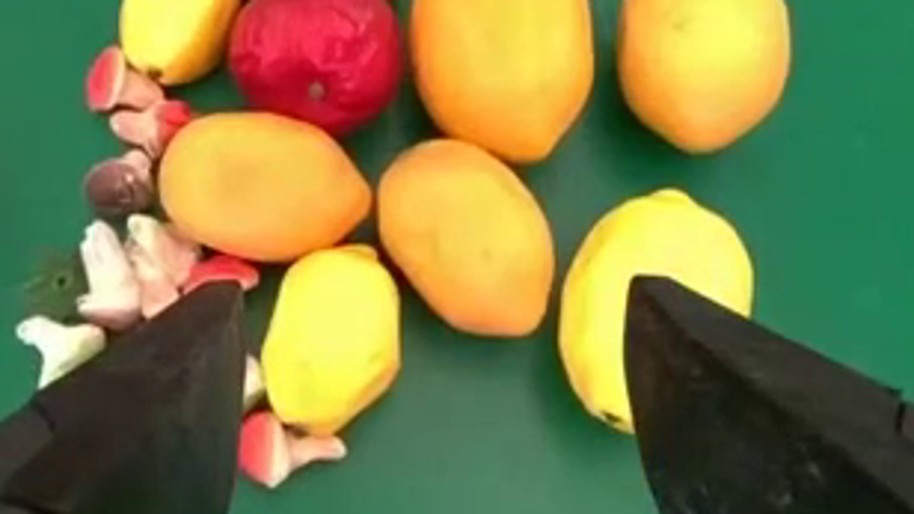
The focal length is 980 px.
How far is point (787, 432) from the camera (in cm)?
7.5
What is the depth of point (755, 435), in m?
0.079
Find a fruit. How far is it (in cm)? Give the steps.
Pixel: (497, 13)
Edges: (411, 44), (592, 44)
Span in the image = 592 - 411 = 181 px
Real span ~ 7.3 cm
Depth = focal length * real span / span in the image = 980 * 7.3 / 181 = 39.5 cm
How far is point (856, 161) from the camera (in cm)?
43.0
